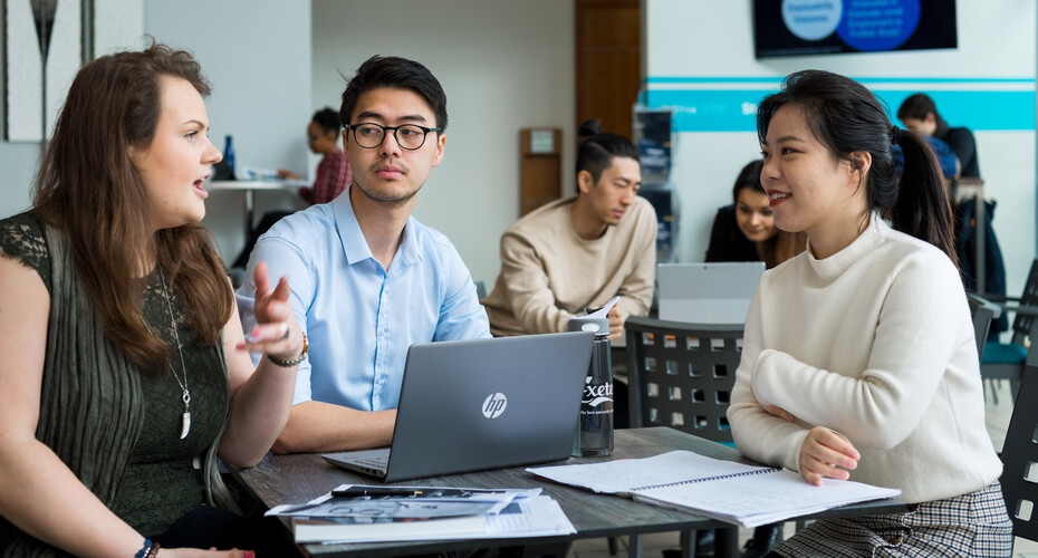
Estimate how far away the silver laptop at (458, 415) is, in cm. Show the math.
Edge pixels: (322, 456), (578, 435)
Actual span ≈ 37.2 cm
Apparent span = √((578 - 322)² + (456 - 435)²) = 257 px
Focal length ≈ 1010 px
Depth = focal length × actual span / apparent span = 1010 × 37.2 / 257 = 146.2 cm
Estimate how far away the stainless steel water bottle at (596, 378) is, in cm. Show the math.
Edge pixels: (588, 315), (595, 457)
Actual span ≈ 23.1 cm
Apparent span = √((595 - 588)² + (457 - 315)²) = 142 px
Depth = focal length × actual span / apparent span = 1010 × 23.1 / 142 = 164.3 cm
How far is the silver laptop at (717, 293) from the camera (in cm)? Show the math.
Edge pixels: (656, 271), (764, 271)
Actual span ≈ 31.7 cm
Apparent span = 764 - 656 = 108 px
Depth = focal length × actual span / apparent span = 1010 × 31.7 / 108 = 296.5 cm
